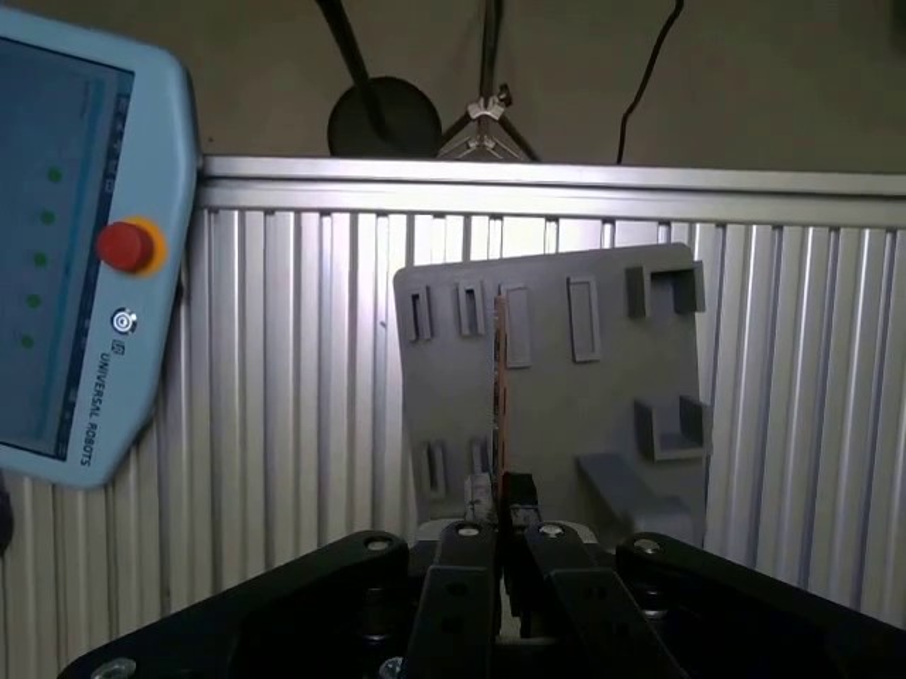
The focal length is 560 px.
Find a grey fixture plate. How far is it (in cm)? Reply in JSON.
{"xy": [595, 384], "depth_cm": 39.2}
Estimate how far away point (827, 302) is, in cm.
39.3
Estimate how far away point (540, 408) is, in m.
0.393
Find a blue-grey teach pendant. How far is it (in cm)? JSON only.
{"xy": [71, 241], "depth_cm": 36.0}
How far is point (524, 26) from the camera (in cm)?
110.6
